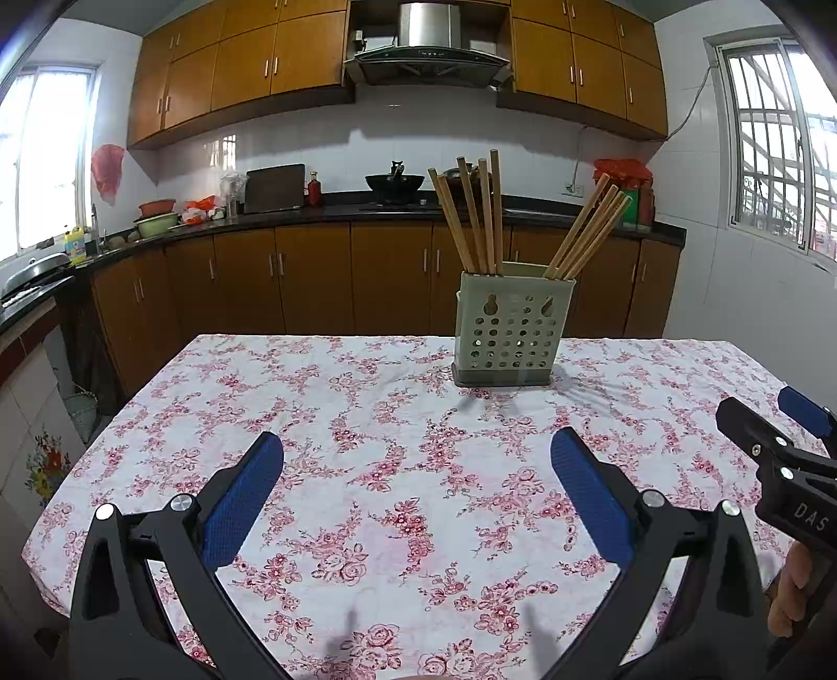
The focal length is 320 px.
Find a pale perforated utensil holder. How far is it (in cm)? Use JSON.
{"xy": [510, 319], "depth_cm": 36.3}
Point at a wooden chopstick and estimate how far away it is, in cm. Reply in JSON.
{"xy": [568, 241], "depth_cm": 29.9}
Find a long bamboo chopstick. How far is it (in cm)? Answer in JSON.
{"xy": [440, 182], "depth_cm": 26.3}
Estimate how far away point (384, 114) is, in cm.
165.2
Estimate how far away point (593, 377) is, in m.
0.420
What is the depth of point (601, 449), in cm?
28.8
